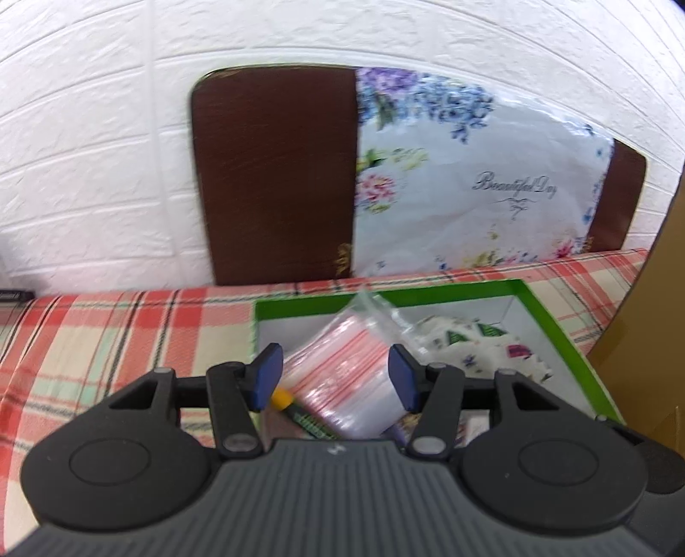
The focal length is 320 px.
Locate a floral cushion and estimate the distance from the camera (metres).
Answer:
[470, 185], 0.360 metres

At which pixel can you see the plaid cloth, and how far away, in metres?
(107, 339), 0.286 metres

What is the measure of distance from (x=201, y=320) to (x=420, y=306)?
229mm

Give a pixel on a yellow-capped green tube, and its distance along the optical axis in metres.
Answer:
(299, 411), 0.201 metres

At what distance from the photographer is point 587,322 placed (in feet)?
1.108

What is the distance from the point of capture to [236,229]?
34.3 cm

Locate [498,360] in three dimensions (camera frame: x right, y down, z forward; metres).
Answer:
(0.135, 0.068, 0.232)

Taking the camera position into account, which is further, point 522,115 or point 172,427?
point 522,115

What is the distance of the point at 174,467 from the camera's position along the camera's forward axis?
0.159 feet

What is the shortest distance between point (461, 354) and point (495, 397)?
5.96 inches

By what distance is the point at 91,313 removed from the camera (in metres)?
0.312

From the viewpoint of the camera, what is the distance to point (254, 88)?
0.260 meters

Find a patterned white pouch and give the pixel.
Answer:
[484,347]

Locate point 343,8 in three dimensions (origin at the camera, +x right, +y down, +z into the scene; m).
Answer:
(0.010, -0.268, 0.236)

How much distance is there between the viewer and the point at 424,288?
0.280 meters

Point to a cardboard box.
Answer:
[641,342]

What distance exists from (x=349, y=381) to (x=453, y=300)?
0.142m

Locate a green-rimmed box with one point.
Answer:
[390,295]

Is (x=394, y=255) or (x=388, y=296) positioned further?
(x=394, y=255)

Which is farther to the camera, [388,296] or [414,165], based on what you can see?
[414,165]

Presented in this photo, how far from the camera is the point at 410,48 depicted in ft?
0.890

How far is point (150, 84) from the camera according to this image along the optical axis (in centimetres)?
23.9

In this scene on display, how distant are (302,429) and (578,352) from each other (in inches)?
9.65
